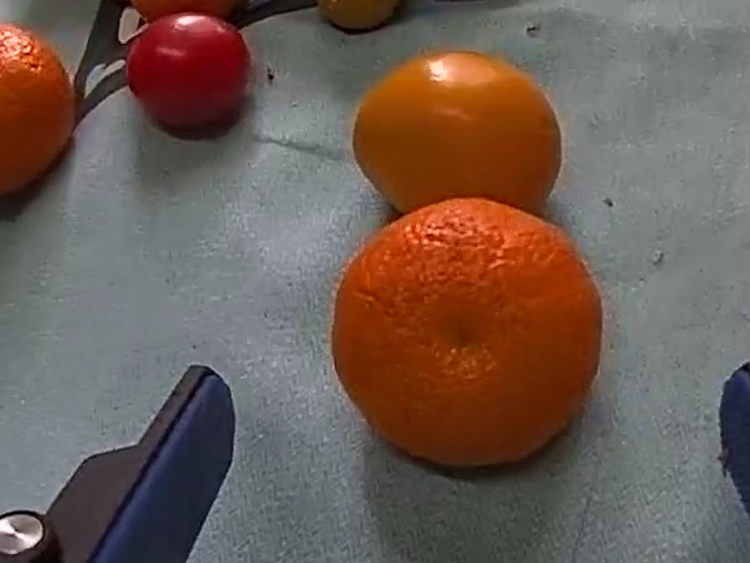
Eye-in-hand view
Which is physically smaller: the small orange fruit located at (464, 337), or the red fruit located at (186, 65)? the red fruit
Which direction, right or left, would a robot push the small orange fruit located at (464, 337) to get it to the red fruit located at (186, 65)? left
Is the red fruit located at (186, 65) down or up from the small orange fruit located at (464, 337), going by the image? up
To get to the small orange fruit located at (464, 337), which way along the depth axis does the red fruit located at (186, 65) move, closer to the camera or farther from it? closer
